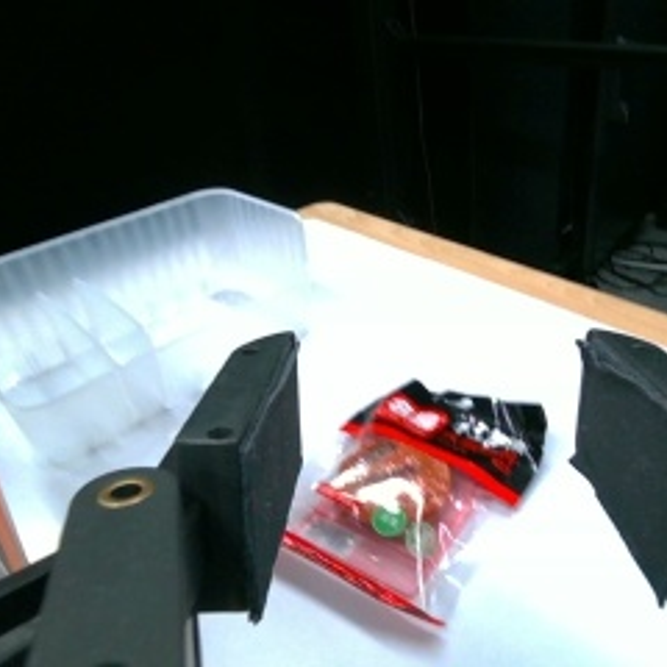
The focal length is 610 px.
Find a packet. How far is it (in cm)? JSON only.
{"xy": [426, 471], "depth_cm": 32.2}
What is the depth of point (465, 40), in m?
1.313
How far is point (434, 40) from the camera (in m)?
1.374
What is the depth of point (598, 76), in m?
1.470
